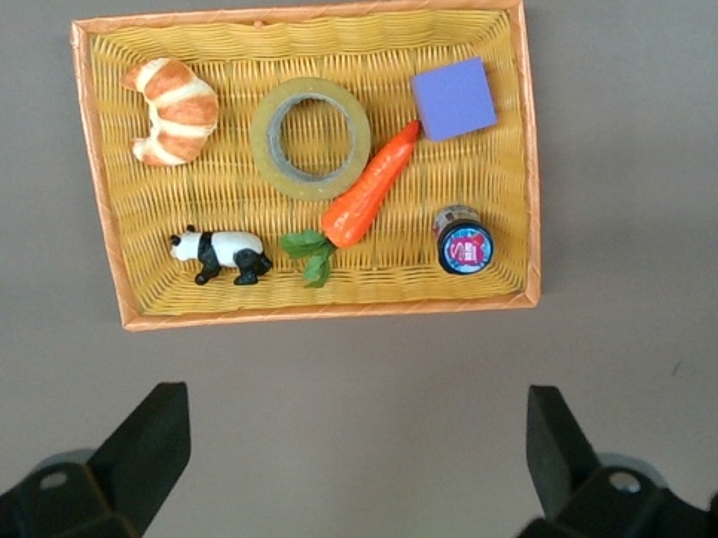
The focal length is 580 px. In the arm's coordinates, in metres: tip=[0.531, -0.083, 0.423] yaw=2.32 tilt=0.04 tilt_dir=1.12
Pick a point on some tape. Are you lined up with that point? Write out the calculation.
Tape: at (308, 188)
Going straight down, the gripper lands at: (377, 213)
Error right in the picture ≈ -0.062 m
Error up in the picture ≈ 0.029 m
Picture right, in the arm's axes = (cos(yaw), sin(yaw)) = (cos(2.32), sin(2.32)) = (-0.681, 0.732)
Picture up, in the arm's axes = (-sin(yaw), cos(yaw)) = (-0.732, -0.681)
Move = error right × picture right + error up × picture up = -0.062 × (-0.681, 0.732) + 0.029 × (-0.732, -0.681) = (0.021, -0.065) m
New position = tip + move = (0.531, -0.083) + (0.021, -0.065) = (0.552, -0.148) m
Distance to move = √(0.021² + (-0.065)²) = 0.068 m
Lined up (within 0.02 m)? 0.068 ≥ 0.02, so no
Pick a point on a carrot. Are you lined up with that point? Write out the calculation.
Carrot: at (348, 219)
Going straight down, the gripper lands at: (377, 213)
Error right in the picture ≈ -0.027 m
Error up in the picture ≈ -0.002 m
Picture right, in the arm's axes = (cos(yaw), sin(yaw)) = (cos(2.32), sin(2.32)) = (-0.681, 0.732)
Picture up, in the arm's axes = (-sin(yaw), cos(yaw)) = (-0.732, -0.681)
Move = error right × picture right + error up × picture up = -0.027 × (-0.681, 0.732) + (-0.002) × (-0.732, -0.681) = (0.020, -0.018) m
New position = tip + move = (0.531, -0.083) + (0.020, -0.018) = (0.551, -0.101) m
Distance to move = √(0.020² + (-0.018)²) = 0.027 m
Lined up (within 0.02 m)? 0.027 ≥ 0.02, so no
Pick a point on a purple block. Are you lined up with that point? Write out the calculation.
Purple block: at (454, 98)
Going straight down, the gripper lands at: (377, 213)
Error right in the picture ≈ 0.070 m
Error up in the picture ≈ 0.107 m
Picture right, in the arm's axes = (cos(yaw), sin(yaw)) = (cos(2.32), sin(2.32)) = (-0.681, 0.732)
Picture up, in the arm's axes = (-sin(yaw), cos(yaw)) = (-0.732, -0.681)
Move = error right × picture right + error up × picture up = 0.070 × (-0.681, 0.732) + 0.107 × (-0.732, -0.681) = (-0.126, -0.022) m
New position = tip + move = (0.531, -0.083) + (-0.126, -0.022) = (0.405, -0.105) m
Distance to move = √((-0.126)² + (-0.022)²) = 0.128 m
Lined up (within 0.02 m)? 0.128 ≥ 0.02, so no
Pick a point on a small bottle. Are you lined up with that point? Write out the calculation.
Small bottle: at (464, 241)
Going straight down, the gripper lands at: (377, 213)
Error right in the picture ≈ 0.076 m
Error up in the picture ≈ -0.017 m
Picture right, in the arm's axes = (cos(yaw), sin(yaw)) = (cos(2.32), sin(2.32)) = (-0.681, 0.732)
Picture up, in the arm's axes = (-sin(yaw), cos(yaw)) = (-0.732, -0.681)
Move = error right × picture right + error up × picture up = 0.076 × (-0.681, 0.732) + (-0.017) × (-0.732, -0.681) = (-0.039, 0.067) m
New position = tip + move = (0.531, -0.083) + (-0.039, 0.067) = (0.492, -0.016) m
Distance to move = √((-0.039)² + 0.067²) = 0.078 m
Lined up (within 0.02 m)? 0.078 ≥ 0.02, so no
